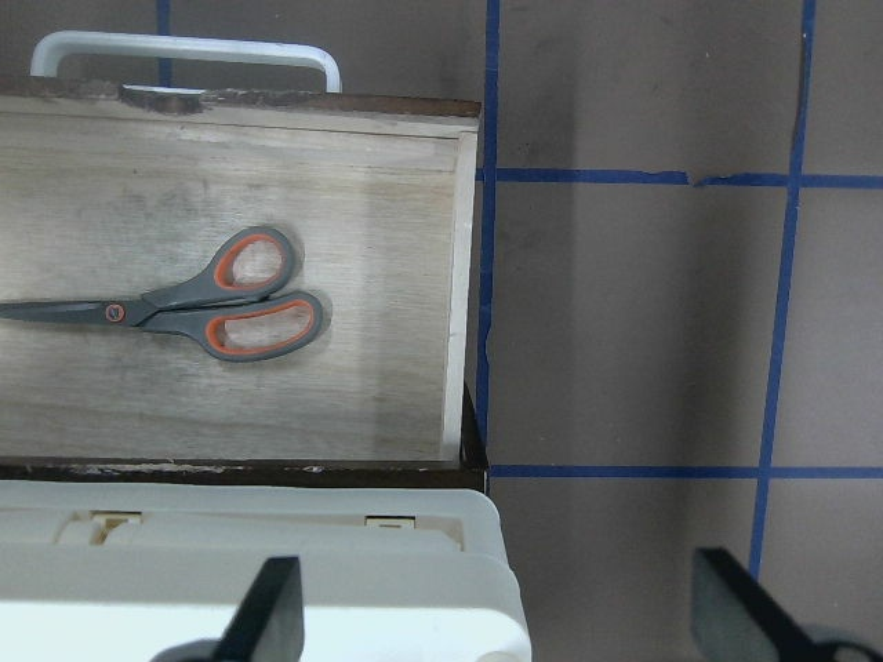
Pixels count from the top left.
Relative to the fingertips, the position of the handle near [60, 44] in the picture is higher.
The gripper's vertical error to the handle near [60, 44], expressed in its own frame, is 7.6 inches up.
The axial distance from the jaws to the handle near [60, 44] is 7.8 inches.
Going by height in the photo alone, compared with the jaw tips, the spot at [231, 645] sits lower.
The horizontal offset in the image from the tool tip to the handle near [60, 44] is 8.6 inches left.
